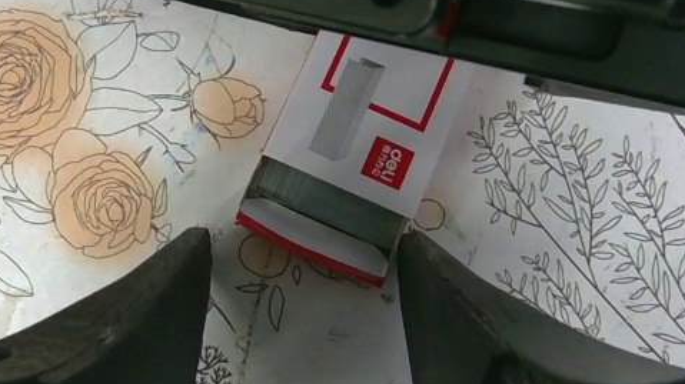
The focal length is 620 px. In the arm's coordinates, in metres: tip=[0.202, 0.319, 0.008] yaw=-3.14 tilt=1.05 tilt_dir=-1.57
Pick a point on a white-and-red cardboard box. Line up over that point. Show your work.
White-and-red cardboard box: at (361, 133)
Spot straight below the gripper: (302, 245)
Offset right in the image ≈ 0.014 m
Offset up in the image ≈ 0.025 m
Image right, in the arm's axes = (cos(yaw), sin(yaw)) = (cos(-3.14), sin(-3.14)) = (-1.000, -0.002)
Image up, in the arm's axes = (-sin(yaw), cos(yaw)) = (0.002, -1.000)
Move = offset right × image right + offset up × image up = 0.014 × (-1.000, -0.002) + 0.025 × (0.002, -1.000) = (-0.014, -0.025) m
New position = tip + move = (0.202, 0.319) + (-0.014, -0.025) = (0.188, 0.294) m
Distance to move = √((-0.014)² + (-0.025)²) = 0.029 m
Already lined up (within 0.02 m)? 0.029 ≥ 0.02, so no
